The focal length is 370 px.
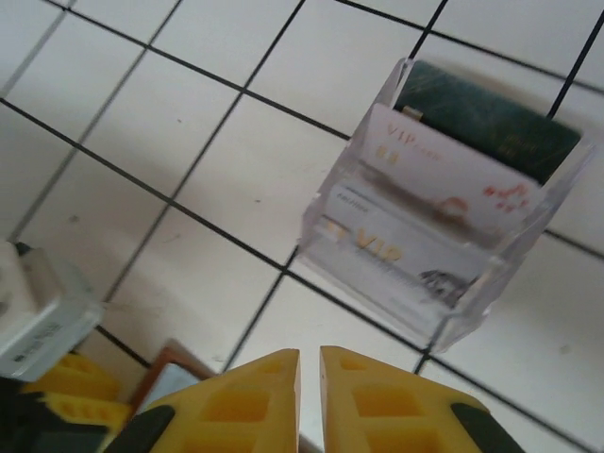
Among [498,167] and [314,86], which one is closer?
[498,167]

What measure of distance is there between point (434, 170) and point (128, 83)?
25.4 centimetres

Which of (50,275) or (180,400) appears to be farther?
(50,275)

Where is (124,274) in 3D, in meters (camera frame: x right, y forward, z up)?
(-0.126, 0.263, -0.031)

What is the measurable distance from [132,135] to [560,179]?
28.5 centimetres

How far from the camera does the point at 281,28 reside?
29.0 cm

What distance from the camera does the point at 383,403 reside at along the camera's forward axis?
0.233 ft

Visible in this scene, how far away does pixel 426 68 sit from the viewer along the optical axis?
0.623 feet

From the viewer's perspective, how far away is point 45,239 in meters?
0.281

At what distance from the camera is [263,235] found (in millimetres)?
253

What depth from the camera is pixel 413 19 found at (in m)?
0.272

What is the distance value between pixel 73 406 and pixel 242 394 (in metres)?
0.169

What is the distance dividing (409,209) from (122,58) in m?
0.273

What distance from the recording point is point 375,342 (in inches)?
8.85

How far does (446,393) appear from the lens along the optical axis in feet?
0.217

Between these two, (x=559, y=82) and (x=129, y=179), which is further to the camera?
(x=129, y=179)

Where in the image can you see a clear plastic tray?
[444,325]

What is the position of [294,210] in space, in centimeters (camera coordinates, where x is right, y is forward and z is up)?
(-0.5, 25.3, 1.3)
